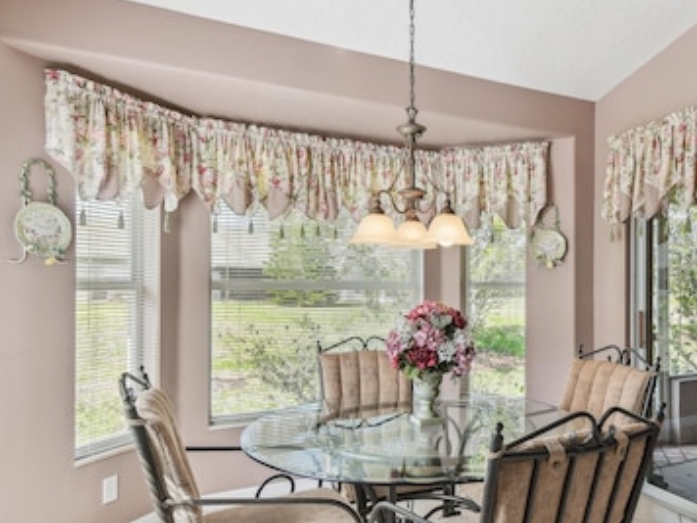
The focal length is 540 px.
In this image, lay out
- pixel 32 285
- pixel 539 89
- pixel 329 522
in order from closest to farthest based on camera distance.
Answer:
1. pixel 329 522
2. pixel 32 285
3. pixel 539 89

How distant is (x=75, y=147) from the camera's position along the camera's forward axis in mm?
2850

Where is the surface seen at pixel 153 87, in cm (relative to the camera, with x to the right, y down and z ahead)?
(-95, -88, 305)

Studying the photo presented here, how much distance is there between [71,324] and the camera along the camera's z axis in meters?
2.93

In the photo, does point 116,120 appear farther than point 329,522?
Yes

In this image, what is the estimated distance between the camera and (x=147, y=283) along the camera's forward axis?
342cm

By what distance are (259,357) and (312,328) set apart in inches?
15.3

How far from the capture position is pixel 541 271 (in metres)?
3.61

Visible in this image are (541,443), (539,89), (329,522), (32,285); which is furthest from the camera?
(539,89)

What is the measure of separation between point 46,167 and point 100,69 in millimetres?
528

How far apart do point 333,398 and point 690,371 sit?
87.4 inches

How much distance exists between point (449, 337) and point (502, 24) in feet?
5.77

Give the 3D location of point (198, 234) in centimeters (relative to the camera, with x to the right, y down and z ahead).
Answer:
(-87, -16, 355)

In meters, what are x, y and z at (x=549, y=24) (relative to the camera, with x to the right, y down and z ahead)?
(1.11, -1.30, 2.84)

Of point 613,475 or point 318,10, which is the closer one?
point 613,475

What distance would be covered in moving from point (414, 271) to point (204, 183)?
1.52 m

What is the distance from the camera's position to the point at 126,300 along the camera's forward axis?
3330 mm

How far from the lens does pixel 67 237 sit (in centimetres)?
283

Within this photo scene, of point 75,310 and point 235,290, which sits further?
point 235,290

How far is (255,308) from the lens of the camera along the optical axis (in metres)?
3.71

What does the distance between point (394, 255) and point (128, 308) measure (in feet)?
5.55

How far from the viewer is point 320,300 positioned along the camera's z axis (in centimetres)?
382

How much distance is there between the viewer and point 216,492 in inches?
138
